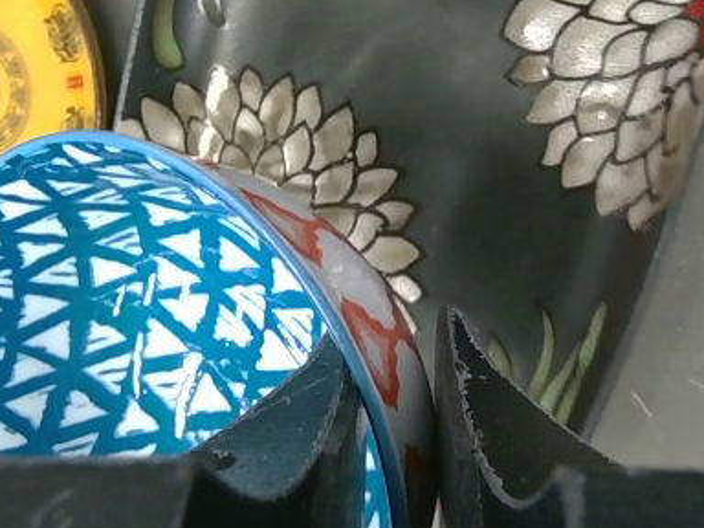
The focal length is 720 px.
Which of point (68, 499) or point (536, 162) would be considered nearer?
point (68, 499)

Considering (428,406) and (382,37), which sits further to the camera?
(382,37)

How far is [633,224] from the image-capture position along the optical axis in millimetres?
217

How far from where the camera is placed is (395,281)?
26.1cm

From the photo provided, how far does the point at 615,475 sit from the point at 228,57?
0.825 feet

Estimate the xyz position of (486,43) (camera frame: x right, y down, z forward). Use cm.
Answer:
(4.4, -7.3, 23.0)

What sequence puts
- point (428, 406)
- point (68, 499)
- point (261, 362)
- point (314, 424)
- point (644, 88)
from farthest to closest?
point (644, 88)
point (261, 362)
point (428, 406)
point (314, 424)
point (68, 499)

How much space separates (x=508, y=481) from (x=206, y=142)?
22.9cm

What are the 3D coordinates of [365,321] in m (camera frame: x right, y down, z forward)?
(0.002, 0.009, 0.113)

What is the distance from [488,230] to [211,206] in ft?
0.385

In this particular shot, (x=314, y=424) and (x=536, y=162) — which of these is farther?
(x=536, y=162)

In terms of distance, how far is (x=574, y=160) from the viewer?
227mm

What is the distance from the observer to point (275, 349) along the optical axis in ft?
0.569

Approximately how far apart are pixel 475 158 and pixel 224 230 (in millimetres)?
111

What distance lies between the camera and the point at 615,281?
224 mm

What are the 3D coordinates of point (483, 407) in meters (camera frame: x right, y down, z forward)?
(0.017, 0.018, 0.092)

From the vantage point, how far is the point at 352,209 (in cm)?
26.2

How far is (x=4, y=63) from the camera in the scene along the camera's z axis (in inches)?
12.18

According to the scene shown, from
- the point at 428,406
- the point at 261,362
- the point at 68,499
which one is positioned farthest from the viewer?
the point at 261,362

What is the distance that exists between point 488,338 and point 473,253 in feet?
0.099

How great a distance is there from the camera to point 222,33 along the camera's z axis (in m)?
0.260

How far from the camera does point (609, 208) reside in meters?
0.223

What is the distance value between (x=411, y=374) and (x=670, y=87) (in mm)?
139
